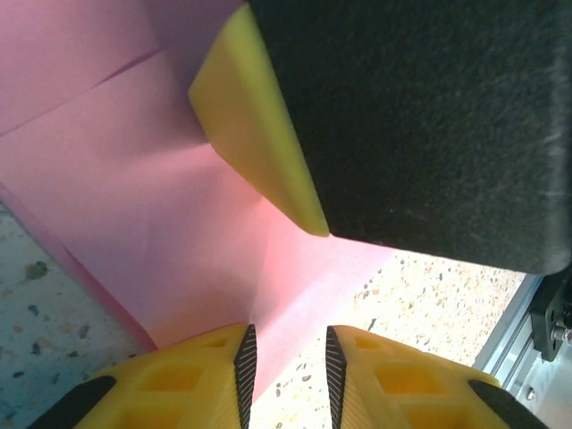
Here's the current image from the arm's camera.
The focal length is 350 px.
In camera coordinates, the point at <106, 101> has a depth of 2.7 inches.
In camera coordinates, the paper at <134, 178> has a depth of 2.9 inches.
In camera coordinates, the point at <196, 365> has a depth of 2.7 inches.
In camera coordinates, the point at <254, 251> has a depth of 3.8 inches.
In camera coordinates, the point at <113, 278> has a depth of 2.9 inches.
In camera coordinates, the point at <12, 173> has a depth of 2.4 inches.
